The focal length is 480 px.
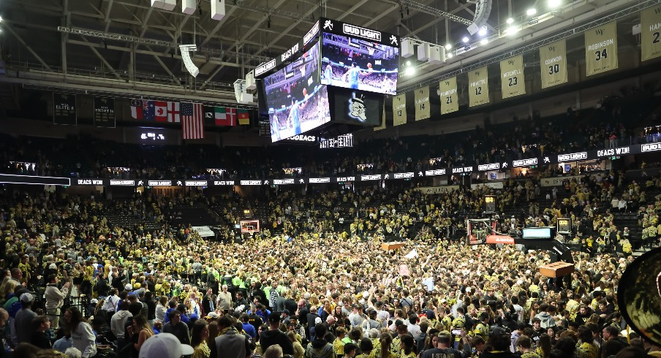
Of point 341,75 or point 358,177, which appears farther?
point 358,177

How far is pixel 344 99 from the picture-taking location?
1563cm

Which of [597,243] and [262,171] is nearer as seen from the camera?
[597,243]

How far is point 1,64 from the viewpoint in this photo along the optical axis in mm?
21547

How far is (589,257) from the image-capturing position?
18.8 m

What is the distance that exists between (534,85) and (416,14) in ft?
42.8

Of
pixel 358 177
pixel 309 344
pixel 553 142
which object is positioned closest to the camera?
pixel 309 344

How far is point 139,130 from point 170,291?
105 feet

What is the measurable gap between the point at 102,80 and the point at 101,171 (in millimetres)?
10984

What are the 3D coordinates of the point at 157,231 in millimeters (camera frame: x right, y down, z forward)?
(-10899, 3295, 30016)

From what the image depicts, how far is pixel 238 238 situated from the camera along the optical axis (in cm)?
3197

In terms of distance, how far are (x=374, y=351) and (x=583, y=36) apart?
23868 mm

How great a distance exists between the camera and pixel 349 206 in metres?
37.4

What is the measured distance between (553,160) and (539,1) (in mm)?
10146

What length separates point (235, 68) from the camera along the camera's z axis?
105ft

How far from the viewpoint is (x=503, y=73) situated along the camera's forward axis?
20141mm

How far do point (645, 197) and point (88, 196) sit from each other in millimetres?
36362

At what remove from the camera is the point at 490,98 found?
3625 centimetres

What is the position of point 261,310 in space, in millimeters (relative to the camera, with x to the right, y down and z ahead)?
(-1477, 2805, 10180)

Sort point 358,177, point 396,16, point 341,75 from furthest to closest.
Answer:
1. point 358,177
2. point 396,16
3. point 341,75

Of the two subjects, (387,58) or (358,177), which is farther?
(358,177)

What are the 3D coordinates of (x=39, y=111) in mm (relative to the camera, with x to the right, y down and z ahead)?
(-20993, -4873, 34312)

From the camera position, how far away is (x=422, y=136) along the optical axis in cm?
4097
